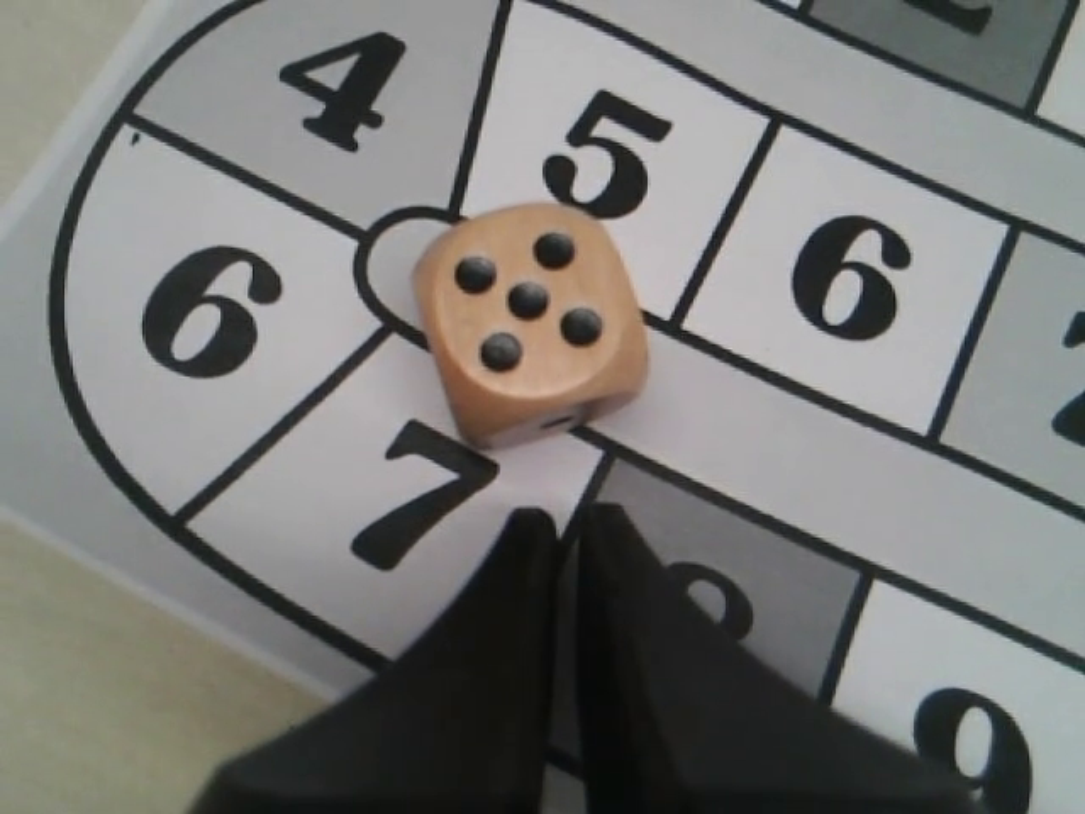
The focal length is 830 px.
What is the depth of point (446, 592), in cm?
13.1
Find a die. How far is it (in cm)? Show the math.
Location: (529, 321)
Opposite edges: (430, 352), (632, 286)
Span in the image = √((632 − 430)² + (352 − 286)²) = 213 px
Physical span ≈ 2.9 cm
Distance = focal length × physical span / span in the image = 830 × 2.9 / 213 = 11.3 cm
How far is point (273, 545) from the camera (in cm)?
13.1
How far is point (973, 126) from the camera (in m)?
0.15
